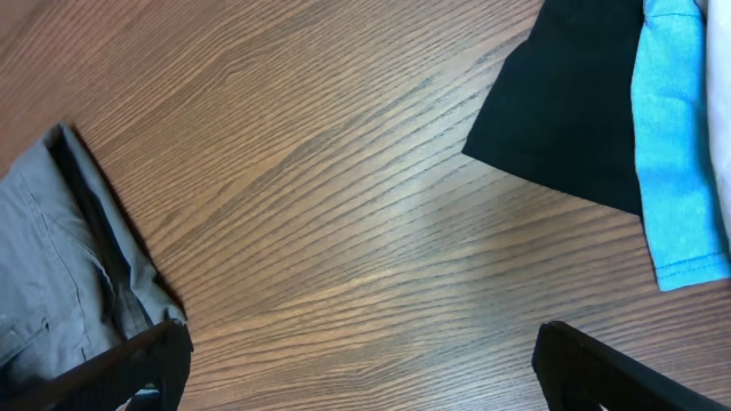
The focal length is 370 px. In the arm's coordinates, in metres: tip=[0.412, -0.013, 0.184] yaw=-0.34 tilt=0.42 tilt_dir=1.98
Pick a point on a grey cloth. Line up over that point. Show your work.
Grey cloth: at (82, 297)
Where the gripper would land: (438, 219)
Gap right in the image ≈ -0.388 m
Gap up in the image ≈ -0.112 m
Image right, in the arm's axes = (cos(yaw), sin(yaw)) = (cos(-0.34), sin(-0.34)) = (0.943, -0.333)
Image up, in the arm's axes = (-sin(yaw), cos(yaw)) = (0.333, 0.943)
Move = gap right × image right + gap up × image up = -0.388 × (0.943, -0.333) + (-0.112) × (0.333, 0.943) = (-0.403, 0.024) m
New position = tip + move = (0.412, -0.013) + (-0.403, 0.024) = (0.009, 0.011) m
Length of the move = √((-0.403)² + 0.024²) = 0.404 m
Lined up before moving (within 0.02 m)? 0.404 ≥ 0.02, so no
